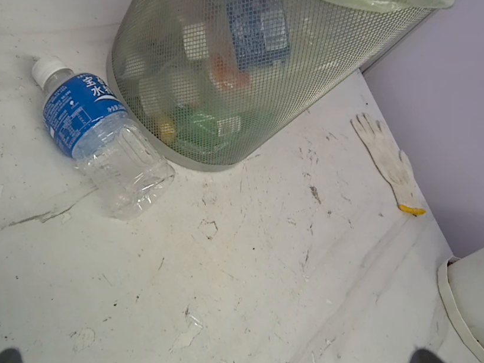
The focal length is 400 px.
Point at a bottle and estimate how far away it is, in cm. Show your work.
Pixel: (95, 132)
Edges: (66, 155), (124, 108)
Span in the image = √((124 - 66)² + (155 - 108)²) = 75 px
True span ≈ 6.3 cm
Depth = focal length × true span / span in the image = 400 × 6.3 / 75 = 33.6 cm
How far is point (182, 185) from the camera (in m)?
0.442
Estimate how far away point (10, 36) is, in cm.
40.9
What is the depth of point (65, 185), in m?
0.358
